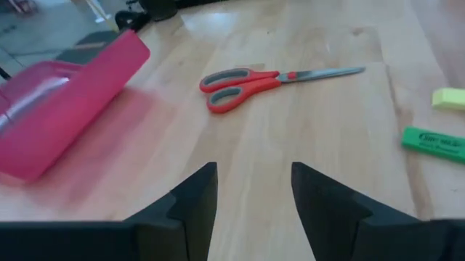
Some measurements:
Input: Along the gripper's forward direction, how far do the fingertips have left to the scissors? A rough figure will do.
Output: About 20 cm
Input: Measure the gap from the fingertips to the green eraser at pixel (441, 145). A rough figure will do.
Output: About 16 cm
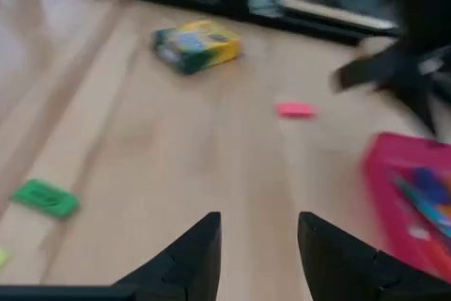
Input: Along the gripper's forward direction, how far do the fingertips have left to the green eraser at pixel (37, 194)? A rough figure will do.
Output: About 12 cm
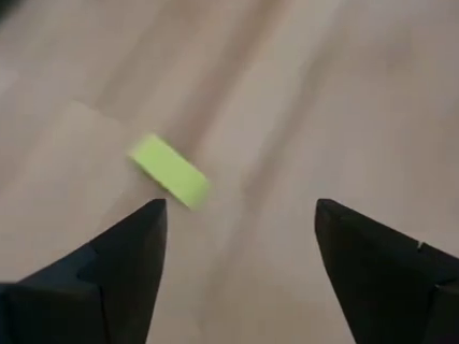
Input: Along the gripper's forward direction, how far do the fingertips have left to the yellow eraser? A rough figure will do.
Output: About 10 cm
